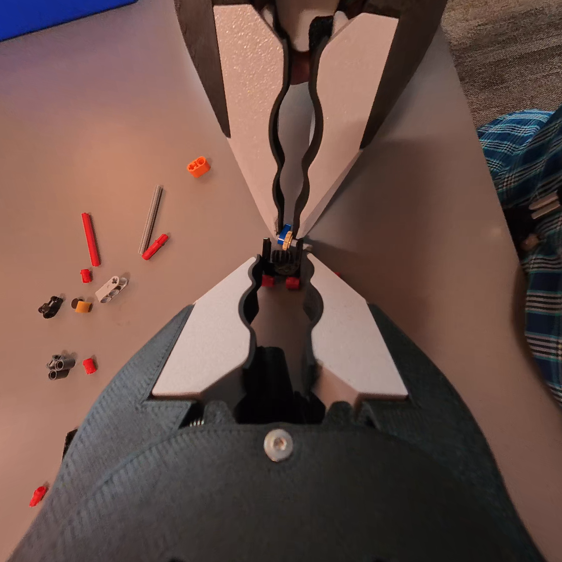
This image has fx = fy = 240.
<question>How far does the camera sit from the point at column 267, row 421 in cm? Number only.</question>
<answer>13.7</answer>
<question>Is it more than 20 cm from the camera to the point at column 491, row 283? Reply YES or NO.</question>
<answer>NO</answer>
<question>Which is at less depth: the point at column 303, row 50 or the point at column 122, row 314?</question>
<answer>point at column 303, row 50</answer>
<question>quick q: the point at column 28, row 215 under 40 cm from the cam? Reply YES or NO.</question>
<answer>YES</answer>
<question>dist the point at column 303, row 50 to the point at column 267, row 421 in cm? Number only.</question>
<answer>19.1</answer>
